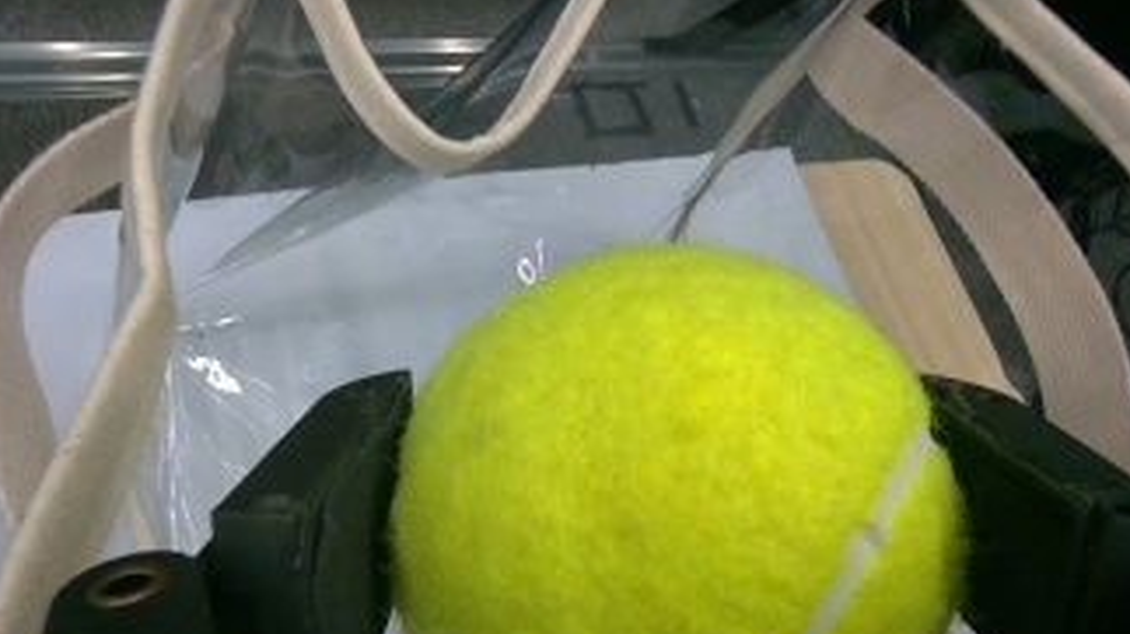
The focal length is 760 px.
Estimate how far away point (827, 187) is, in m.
0.438
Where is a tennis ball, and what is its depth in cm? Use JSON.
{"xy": [676, 534], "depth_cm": 6.7}
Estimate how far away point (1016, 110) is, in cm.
21.3
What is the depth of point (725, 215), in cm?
40.5
